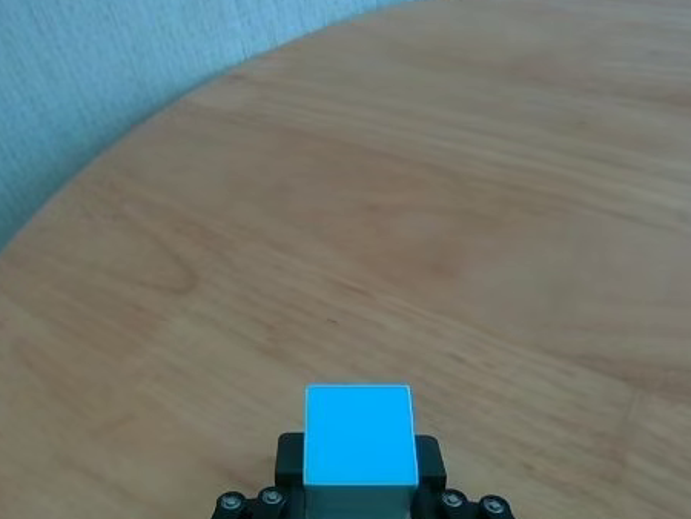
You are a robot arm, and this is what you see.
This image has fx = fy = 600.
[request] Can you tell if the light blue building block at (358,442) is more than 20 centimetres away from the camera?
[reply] no
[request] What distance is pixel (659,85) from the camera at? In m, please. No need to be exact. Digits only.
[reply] 0.31
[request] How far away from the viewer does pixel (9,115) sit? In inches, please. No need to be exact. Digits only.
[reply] 13
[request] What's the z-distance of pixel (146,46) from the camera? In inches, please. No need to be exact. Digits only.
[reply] 13
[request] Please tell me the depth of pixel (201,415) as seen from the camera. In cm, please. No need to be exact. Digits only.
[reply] 21
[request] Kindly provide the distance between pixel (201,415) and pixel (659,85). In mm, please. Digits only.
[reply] 267
